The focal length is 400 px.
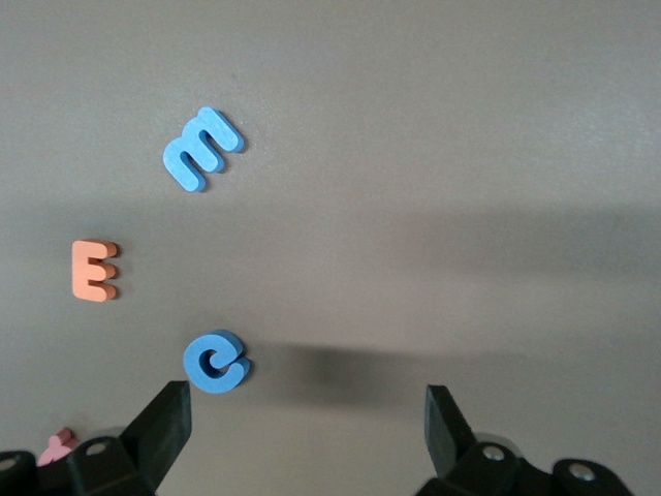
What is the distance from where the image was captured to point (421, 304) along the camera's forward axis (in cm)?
19.2

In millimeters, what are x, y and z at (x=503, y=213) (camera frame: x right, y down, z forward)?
(76, -18, 179)

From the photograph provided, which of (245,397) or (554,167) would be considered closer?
(554,167)

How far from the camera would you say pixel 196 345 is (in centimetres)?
20.4

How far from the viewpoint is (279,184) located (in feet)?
0.629

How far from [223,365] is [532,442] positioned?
0.520ft

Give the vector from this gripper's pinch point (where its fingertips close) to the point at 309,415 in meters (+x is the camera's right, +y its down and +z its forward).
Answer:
(-0.003, 0.024, 0.047)

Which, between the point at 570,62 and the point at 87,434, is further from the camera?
the point at 87,434

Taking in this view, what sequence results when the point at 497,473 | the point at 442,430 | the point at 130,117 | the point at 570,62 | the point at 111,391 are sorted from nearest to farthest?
the point at 497,473, the point at 442,430, the point at 570,62, the point at 130,117, the point at 111,391

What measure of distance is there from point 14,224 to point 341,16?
0.203 metres

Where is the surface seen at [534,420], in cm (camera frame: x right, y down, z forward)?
(9.8, 8.2, 19.4)

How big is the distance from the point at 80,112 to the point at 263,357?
15.6cm

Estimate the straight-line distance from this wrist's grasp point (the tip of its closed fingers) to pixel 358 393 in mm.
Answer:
47

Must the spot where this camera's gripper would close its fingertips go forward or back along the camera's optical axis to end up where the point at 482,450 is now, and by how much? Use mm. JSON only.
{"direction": "back", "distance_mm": 58}

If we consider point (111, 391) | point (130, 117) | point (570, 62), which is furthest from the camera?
point (111, 391)

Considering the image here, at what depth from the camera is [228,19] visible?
0.598ft

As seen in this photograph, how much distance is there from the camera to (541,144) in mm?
172

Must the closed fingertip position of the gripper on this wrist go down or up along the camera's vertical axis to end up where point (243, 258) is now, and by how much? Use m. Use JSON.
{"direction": "up", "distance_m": 0.059}

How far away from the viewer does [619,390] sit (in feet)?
0.608

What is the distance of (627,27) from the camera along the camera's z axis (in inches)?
6.31

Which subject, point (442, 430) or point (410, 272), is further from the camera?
point (410, 272)

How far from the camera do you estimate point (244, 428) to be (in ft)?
0.715

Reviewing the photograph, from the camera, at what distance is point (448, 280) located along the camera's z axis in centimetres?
18.8

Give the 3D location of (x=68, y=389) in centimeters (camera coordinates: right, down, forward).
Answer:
(-15.4, 7.9, 23.0)

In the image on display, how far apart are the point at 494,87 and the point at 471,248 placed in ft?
0.232

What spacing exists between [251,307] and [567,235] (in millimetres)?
153

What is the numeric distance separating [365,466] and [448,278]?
11.1 cm
